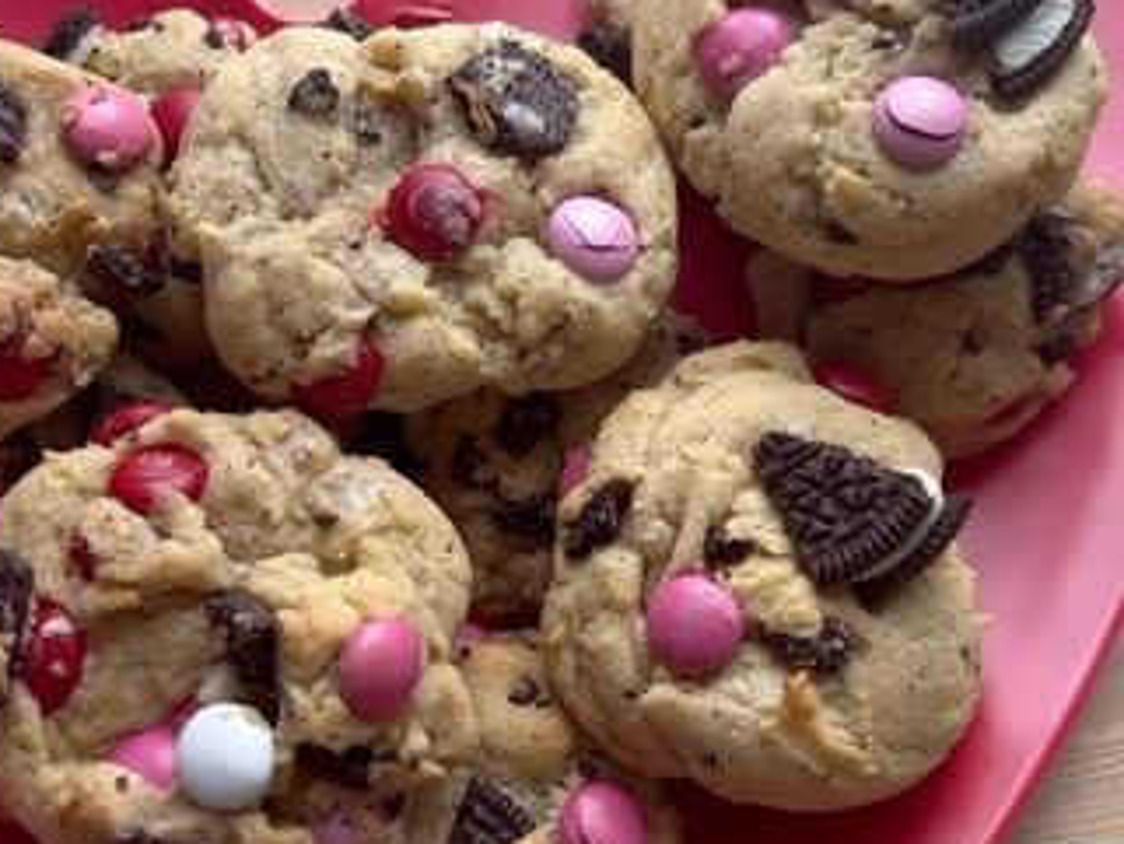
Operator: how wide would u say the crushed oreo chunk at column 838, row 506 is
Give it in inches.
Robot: 1.0 in
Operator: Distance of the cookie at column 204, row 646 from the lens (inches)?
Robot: 19.9 in
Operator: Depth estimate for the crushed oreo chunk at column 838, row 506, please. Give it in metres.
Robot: 0.512 m
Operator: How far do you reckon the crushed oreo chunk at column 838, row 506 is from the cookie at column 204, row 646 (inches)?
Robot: 3.7 in
